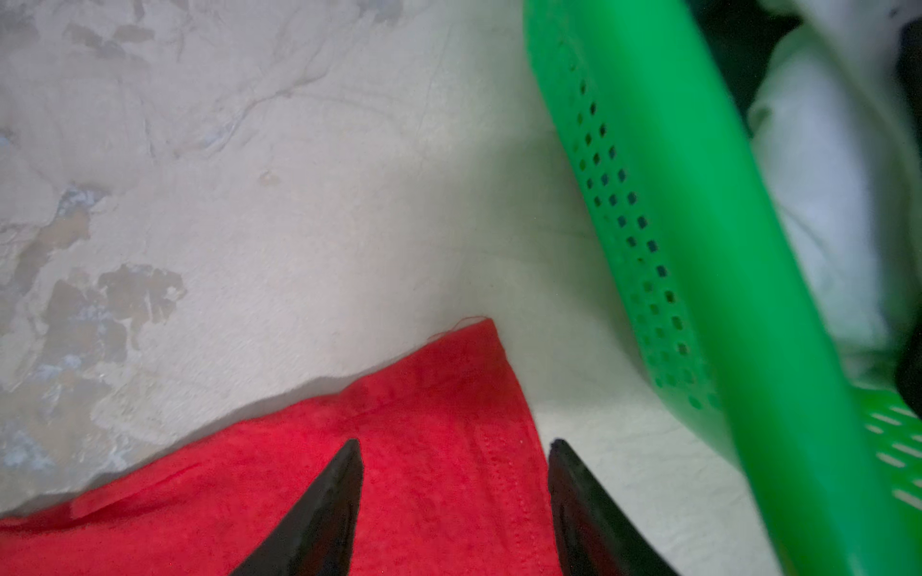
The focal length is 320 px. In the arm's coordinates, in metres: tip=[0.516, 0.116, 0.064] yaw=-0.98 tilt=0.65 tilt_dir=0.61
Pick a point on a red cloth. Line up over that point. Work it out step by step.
Red cloth: pixel (456, 507)
Going straight down, the gripper lands at: (454, 434)
Offset right in the image ≈ 0.001 m
Offset up in the image ≈ -0.027 m
Image right, in the arm's axes = (cos(yaw), sin(yaw)) = (cos(-0.98), sin(-0.98)) = (0.557, -0.830)
Image up, in the arm's axes = (-sin(yaw), cos(yaw)) = (0.830, 0.557)
Move = offset right * image right + offset up * image up = 0.001 * (0.557, -0.830) + (-0.027) * (0.830, 0.557) = (-0.022, -0.016) m
New position = tip + move = (0.516, 0.116) + (-0.022, -0.016) = (0.494, 0.100) m
Distance to move = sqrt((-0.022)^2 + (-0.016)^2) = 0.027 m
Lined up before moving (within 0.02 m)? 0.027 >= 0.02, so no
